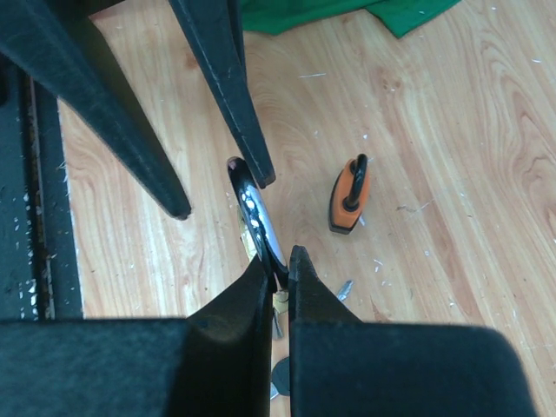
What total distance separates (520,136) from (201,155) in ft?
0.86

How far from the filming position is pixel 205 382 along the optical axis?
0.145 ft

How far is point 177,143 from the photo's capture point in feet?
1.00

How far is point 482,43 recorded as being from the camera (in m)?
0.32

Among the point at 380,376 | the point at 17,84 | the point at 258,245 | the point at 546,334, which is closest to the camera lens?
the point at 380,376

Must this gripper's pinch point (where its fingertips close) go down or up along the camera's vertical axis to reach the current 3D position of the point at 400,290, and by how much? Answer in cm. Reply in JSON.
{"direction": "down", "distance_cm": 4.1}

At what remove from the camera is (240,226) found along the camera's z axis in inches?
11.11

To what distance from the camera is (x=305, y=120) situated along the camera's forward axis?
0.31m

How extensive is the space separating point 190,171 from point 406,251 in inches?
6.94

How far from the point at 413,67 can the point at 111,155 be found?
10.34 inches

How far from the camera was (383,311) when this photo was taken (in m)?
0.26

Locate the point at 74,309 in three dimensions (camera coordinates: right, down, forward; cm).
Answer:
(-14.7, 7.3, 27.9)

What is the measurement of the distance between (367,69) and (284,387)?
0.31 m

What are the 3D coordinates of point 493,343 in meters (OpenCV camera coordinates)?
(0.019, 0.012, 0.031)

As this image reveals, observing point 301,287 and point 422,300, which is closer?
point 301,287

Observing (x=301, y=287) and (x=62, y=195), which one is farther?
(x=62, y=195)

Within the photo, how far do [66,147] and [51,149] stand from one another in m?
0.02

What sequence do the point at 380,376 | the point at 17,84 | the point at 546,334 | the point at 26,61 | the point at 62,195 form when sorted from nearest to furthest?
the point at 380,376 → the point at 26,61 → the point at 546,334 → the point at 62,195 → the point at 17,84

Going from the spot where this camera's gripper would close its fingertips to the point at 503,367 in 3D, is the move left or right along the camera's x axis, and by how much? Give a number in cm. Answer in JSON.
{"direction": "right", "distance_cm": 1.6}

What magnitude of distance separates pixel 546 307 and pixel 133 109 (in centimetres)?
29.9

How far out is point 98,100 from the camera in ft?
0.30

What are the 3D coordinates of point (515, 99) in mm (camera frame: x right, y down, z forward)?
(204, -93, 306)

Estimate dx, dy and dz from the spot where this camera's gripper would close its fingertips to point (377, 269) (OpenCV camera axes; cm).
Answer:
(7.0, 2.6, 12.2)

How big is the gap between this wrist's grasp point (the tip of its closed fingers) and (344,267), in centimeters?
13.4

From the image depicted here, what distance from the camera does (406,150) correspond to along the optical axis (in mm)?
296

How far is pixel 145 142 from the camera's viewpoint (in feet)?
0.33

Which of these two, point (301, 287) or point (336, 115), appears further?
point (336, 115)
